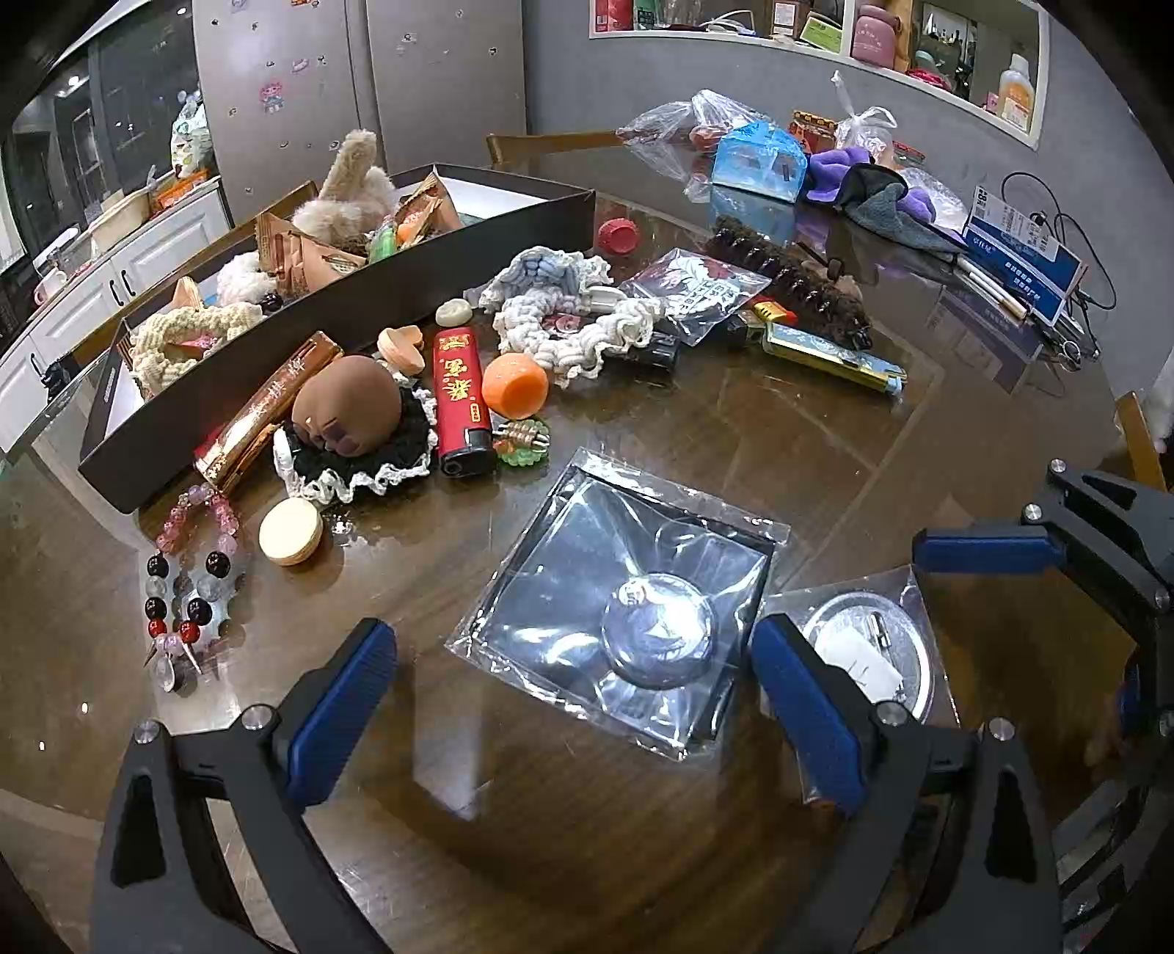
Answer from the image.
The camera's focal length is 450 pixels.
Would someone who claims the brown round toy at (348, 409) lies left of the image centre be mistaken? no
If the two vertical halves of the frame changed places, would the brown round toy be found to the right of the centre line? yes
